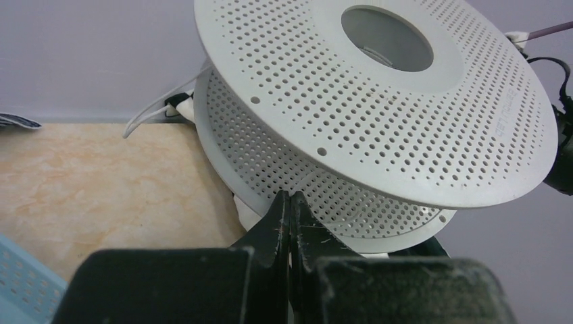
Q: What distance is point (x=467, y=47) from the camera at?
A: Approx. 0.169 m
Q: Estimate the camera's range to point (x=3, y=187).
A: Approx. 0.379 m
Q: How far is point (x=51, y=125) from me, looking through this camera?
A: Approx. 0.489 m
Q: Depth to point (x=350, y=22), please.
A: Approx. 0.169 m
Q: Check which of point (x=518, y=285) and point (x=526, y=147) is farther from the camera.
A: Point (x=518, y=285)
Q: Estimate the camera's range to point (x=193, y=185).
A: Approx. 0.558 m
